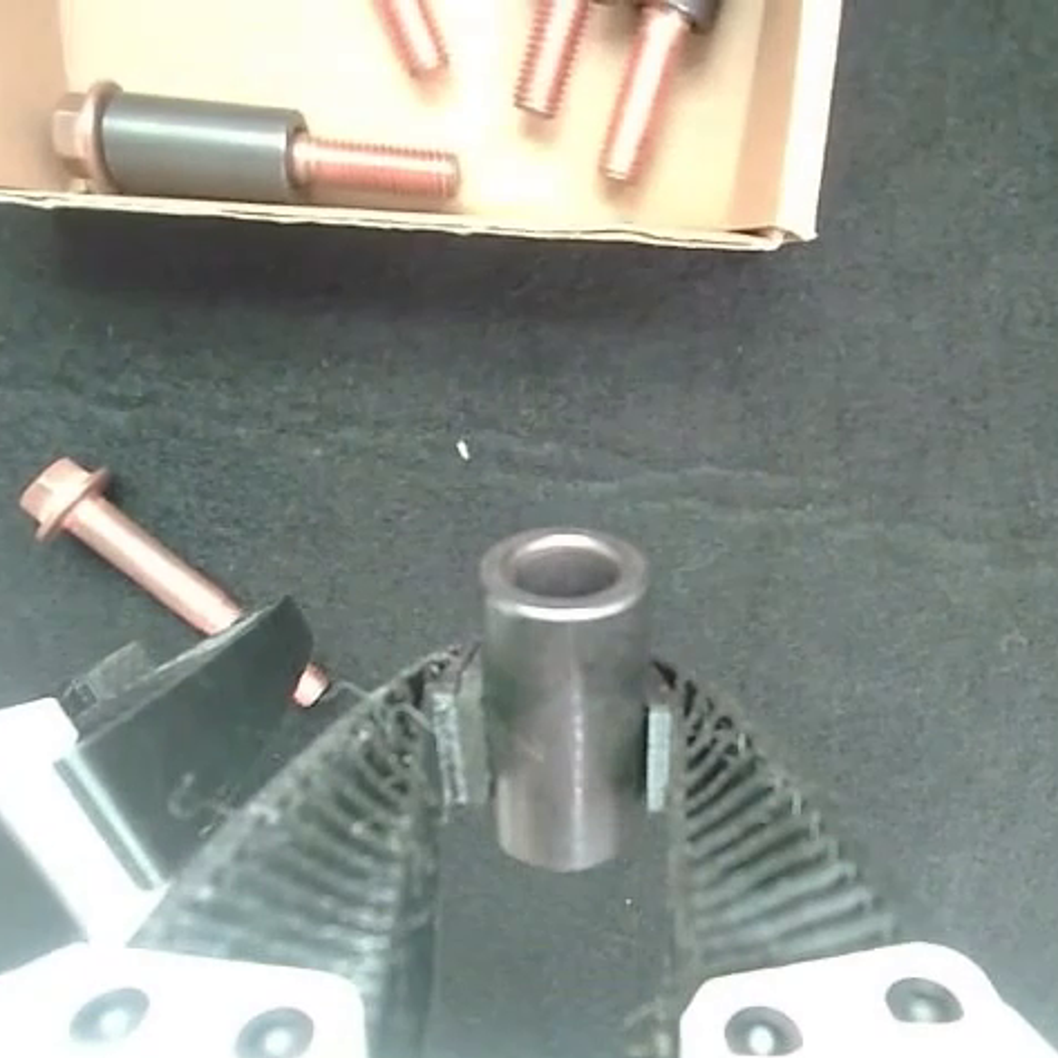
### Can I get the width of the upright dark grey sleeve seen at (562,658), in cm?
1.9 cm

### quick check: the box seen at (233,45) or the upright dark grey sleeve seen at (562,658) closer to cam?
the upright dark grey sleeve

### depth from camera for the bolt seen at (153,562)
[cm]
22.0 cm

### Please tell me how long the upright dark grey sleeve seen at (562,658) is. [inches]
1.6 in

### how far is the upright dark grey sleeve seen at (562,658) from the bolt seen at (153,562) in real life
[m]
0.141 m

